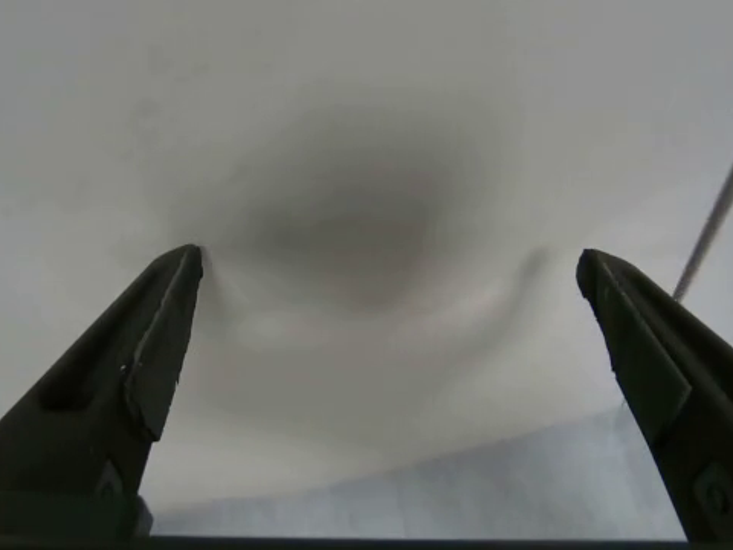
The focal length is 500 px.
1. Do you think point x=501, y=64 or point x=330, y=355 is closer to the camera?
point x=501, y=64
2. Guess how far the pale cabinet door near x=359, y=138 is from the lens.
110 mm
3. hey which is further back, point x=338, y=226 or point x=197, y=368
point x=197, y=368
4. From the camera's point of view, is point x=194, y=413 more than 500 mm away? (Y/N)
N
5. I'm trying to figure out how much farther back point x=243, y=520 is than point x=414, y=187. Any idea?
400 mm
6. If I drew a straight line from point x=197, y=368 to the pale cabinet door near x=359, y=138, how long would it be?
126 mm
